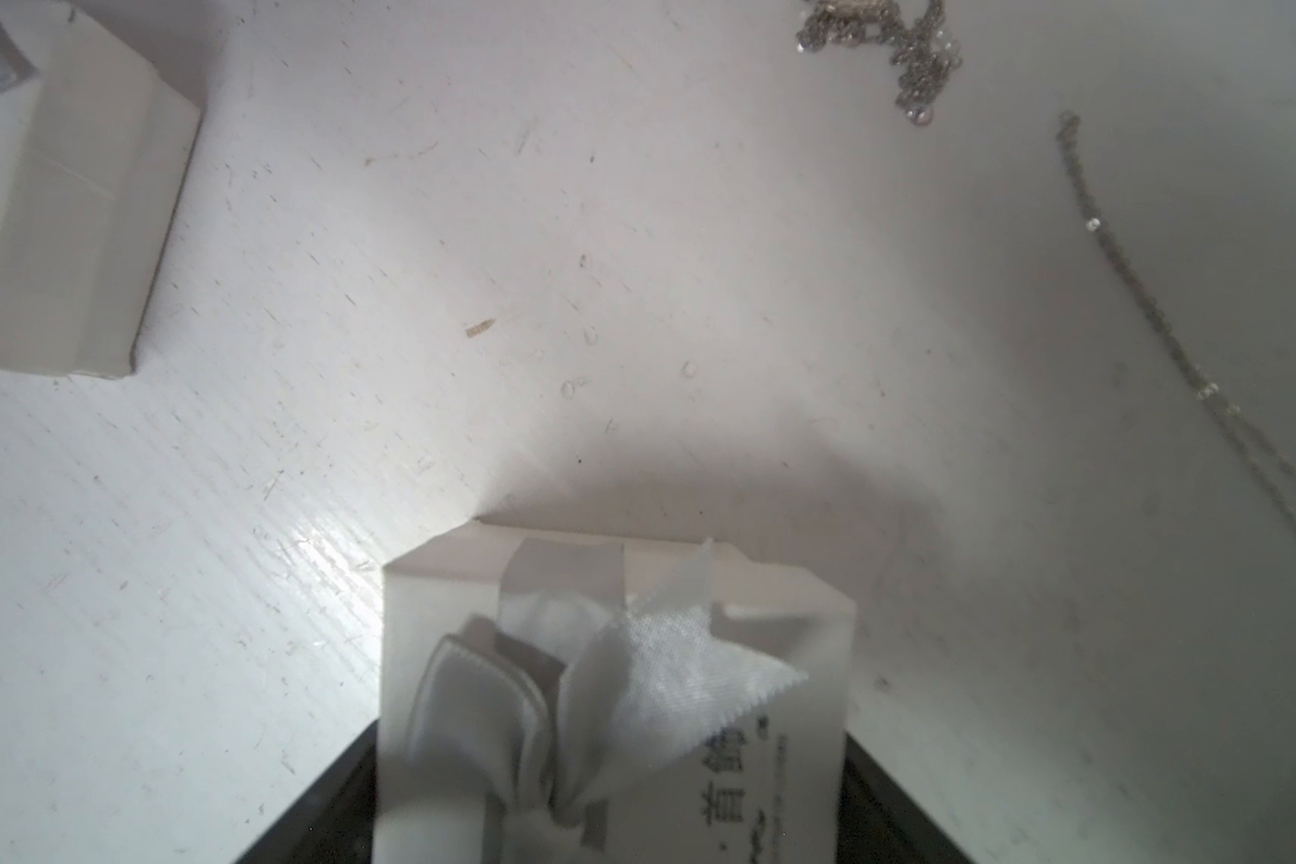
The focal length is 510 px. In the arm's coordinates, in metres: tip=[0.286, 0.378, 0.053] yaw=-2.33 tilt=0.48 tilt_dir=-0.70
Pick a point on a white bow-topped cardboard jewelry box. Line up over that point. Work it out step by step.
White bow-topped cardboard jewelry box: pixel (722, 832)
Where the gripper would land: (612, 657)
Gap right in the picture ≈ 0.020 m
Gap up in the picture ≈ -0.006 m
Picture right, in the arm's axes = (cos(yaw), sin(yaw)) = (cos(-2.33), sin(-2.33)) = (-0.688, -0.725)
Picture up, in the arm's axes = (-sin(yaw), cos(yaw)) = (0.725, -0.688)
Move = gap right × picture right + gap up × picture up = 0.020 × (-0.688, -0.725) + (-0.006) × (0.725, -0.688) = (-0.018, -0.010) m
Target = tip + move = (0.286, 0.378) + (-0.018, -0.010) = (0.268, 0.368) m
Distance to move = √((-0.018)² + (-0.010)²) = 0.021 m
Lined up already (within 0.02 m)? 0.021 ≥ 0.02, so no
